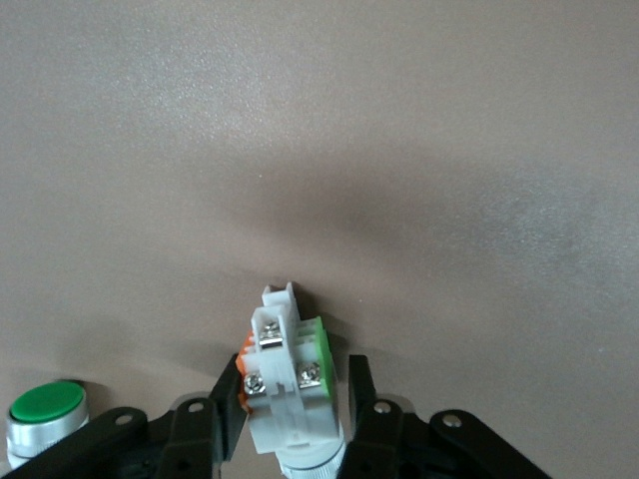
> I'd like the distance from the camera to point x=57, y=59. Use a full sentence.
The depth of point x=57, y=59 is 139 millimeters.
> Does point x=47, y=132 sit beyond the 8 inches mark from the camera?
no
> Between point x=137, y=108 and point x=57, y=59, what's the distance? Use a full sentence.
In the real scene, point x=137, y=108 and point x=57, y=59 are separated by 32 millimeters, point to point.
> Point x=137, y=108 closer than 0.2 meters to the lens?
yes
